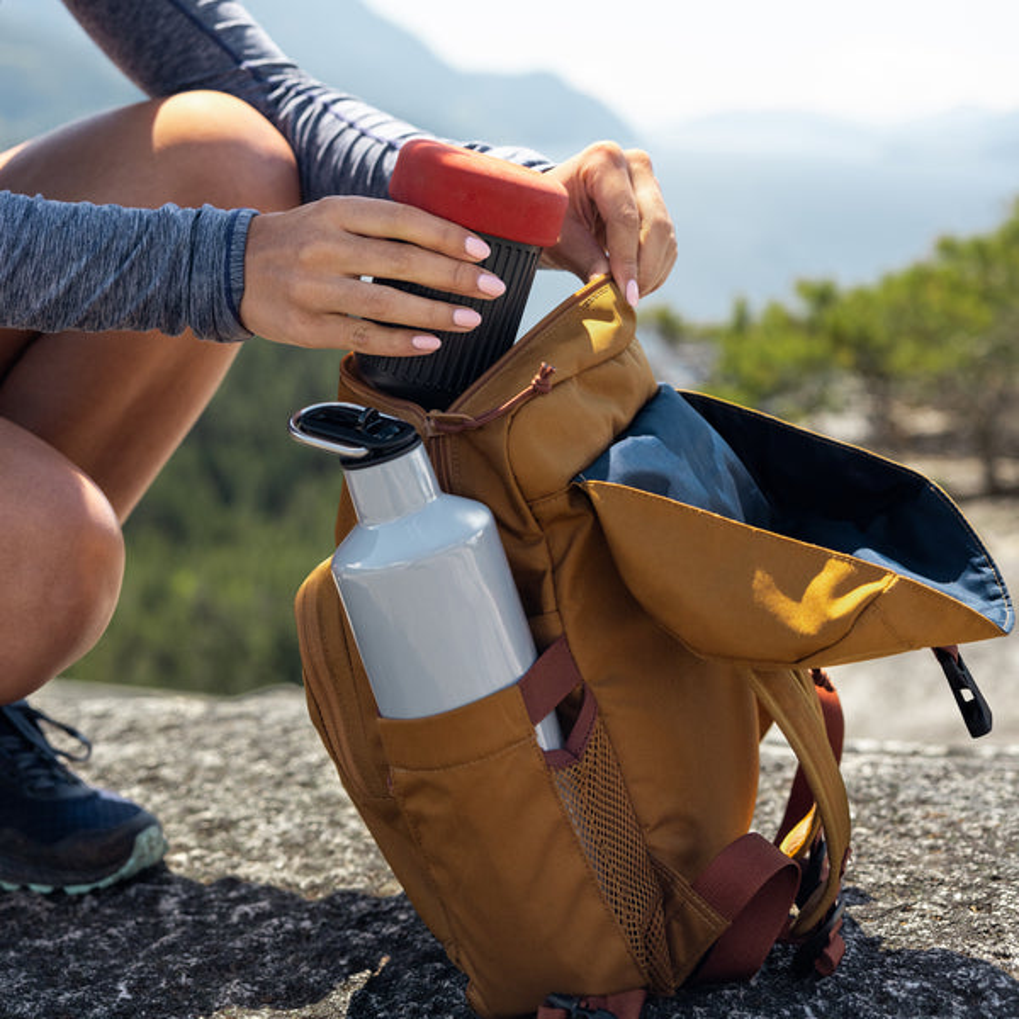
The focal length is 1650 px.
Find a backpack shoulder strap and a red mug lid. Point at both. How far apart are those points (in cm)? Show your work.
Backpack shoulder strap: pixel (819, 778), depth ≈ 99.0 cm
Red mug lid: pixel (479, 192), depth ≈ 94.7 cm
Gap across the image ≈ 39.9 cm
Depth gap = 99.0 − 94.7 = 4.3 cm
Total distance = √(gap across the image² + depth gap²) = √(39.9² + 4.3²) = 40.1 cm
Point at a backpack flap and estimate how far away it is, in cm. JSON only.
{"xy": [785, 540], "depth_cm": 95.6}
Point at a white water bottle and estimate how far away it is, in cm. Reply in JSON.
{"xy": [420, 573], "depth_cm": 92.7}
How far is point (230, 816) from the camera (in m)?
1.373
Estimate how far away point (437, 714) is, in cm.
95.3
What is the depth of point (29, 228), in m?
0.979
